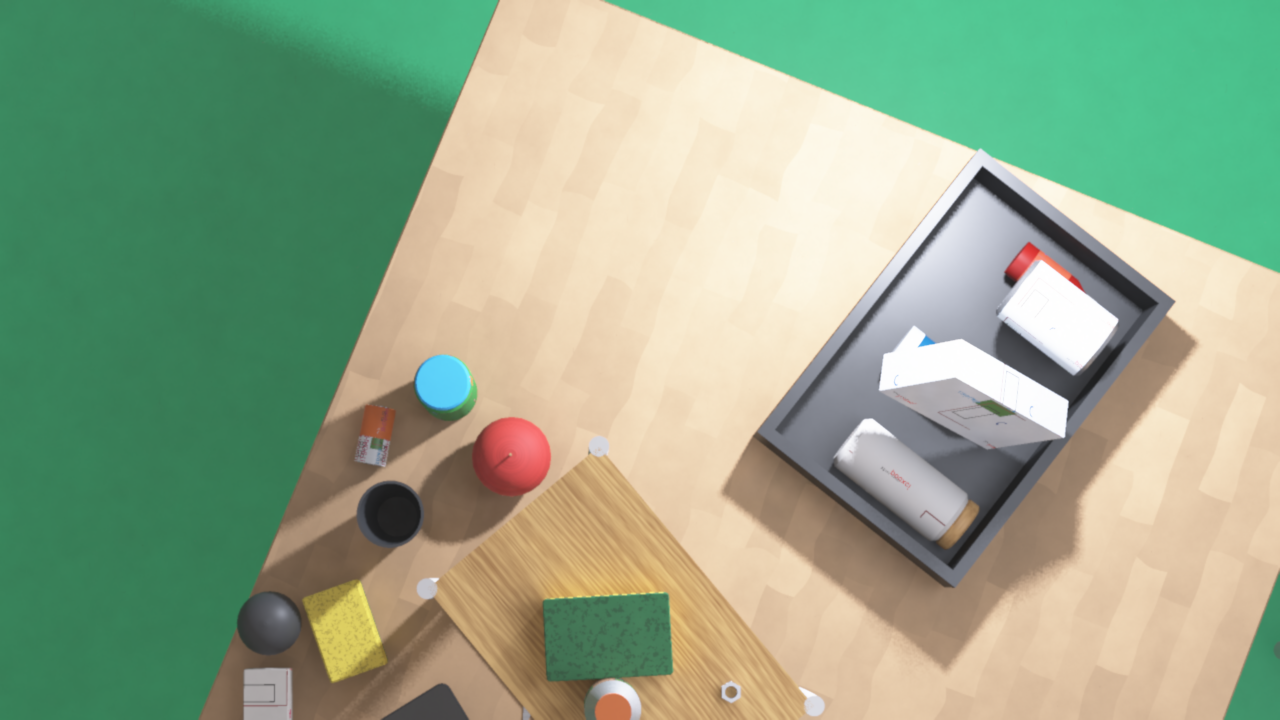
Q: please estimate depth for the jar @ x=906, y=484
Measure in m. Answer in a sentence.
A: The depth is 2.57 m.
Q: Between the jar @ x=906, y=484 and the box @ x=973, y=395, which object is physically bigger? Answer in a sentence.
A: The bigger one is the box.
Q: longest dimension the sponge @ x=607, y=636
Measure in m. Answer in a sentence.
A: My estimate is 0.11 m.
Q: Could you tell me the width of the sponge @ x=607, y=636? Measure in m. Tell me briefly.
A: About 0.07 m, judging by the image.
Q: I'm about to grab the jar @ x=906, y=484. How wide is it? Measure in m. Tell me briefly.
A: Close to 0.06 m.
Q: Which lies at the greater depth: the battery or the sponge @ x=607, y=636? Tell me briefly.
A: The battery, I'd say.
